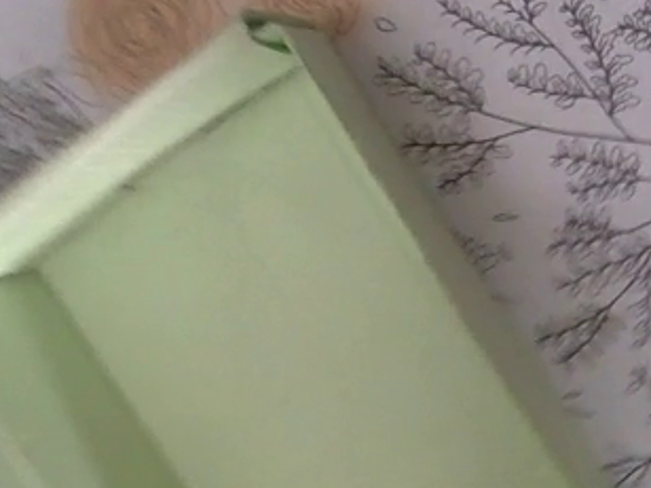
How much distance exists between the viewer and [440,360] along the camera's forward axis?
0.646 ft

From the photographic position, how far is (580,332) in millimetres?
187

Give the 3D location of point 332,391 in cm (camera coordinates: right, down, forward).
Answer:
(0.2, 3.7, 20.6)

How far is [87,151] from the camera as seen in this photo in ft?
0.554

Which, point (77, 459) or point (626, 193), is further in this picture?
point (77, 459)

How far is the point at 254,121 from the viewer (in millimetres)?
198

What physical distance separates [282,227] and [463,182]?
0.149ft

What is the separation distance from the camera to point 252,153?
200 millimetres

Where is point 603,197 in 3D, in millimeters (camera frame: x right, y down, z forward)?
(61, -10, 180)

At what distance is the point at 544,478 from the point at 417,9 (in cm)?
11.3

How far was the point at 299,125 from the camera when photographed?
19.5cm

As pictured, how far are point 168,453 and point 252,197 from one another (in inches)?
2.93

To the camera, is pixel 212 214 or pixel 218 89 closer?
pixel 218 89

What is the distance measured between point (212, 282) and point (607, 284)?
0.313 feet

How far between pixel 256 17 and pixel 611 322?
0.337 feet

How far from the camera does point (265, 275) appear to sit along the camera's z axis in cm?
20.5

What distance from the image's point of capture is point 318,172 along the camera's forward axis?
196mm

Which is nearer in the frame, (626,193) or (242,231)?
(626,193)

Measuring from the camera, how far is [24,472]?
0.183 metres

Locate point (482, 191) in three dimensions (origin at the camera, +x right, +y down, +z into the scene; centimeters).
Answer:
(3.6, -1.2, 18.7)

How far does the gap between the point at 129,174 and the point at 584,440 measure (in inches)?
4.92
